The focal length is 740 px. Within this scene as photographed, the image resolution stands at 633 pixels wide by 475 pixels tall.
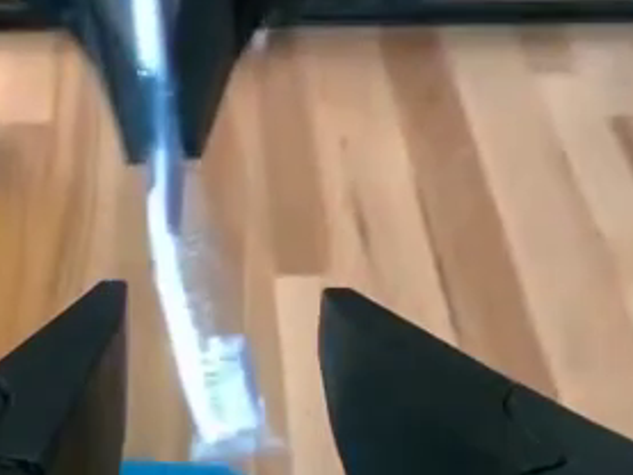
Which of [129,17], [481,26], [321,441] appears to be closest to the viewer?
[129,17]

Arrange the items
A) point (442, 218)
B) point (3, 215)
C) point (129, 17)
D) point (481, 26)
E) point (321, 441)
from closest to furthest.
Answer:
point (129, 17) → point (321, 441) → point (3, 215) → point (442, 218) → point (481, 26)

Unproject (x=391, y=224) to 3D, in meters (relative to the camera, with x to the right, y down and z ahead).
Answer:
(0.040, -0.008, 0.436)

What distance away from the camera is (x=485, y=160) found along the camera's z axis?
0.473 meters

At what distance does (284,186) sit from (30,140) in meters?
0.159

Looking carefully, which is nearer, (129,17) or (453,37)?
(129,17)

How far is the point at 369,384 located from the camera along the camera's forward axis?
0.090 metres

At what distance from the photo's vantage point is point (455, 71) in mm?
516

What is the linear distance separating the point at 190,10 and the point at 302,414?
0.843 ft

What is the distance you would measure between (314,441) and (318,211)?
13.4 centimetres

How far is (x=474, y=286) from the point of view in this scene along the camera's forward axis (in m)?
0.421

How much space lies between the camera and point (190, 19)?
143 millimetres

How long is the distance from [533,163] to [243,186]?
0.175 m

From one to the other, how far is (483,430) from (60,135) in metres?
0.416

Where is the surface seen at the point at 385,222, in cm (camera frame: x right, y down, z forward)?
(3.6, -0.9, 43.7)

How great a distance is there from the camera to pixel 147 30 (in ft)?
0.428

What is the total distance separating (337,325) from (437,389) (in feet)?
0.077

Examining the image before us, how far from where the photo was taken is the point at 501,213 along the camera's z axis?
1.481ft

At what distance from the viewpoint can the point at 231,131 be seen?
46.0cm

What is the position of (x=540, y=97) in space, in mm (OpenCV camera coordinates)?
(140, -91, 511)

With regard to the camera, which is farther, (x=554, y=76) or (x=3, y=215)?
(x=554, y=76)

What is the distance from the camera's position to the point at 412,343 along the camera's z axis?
0.088 metres

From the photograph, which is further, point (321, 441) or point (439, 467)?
point (321, 441)
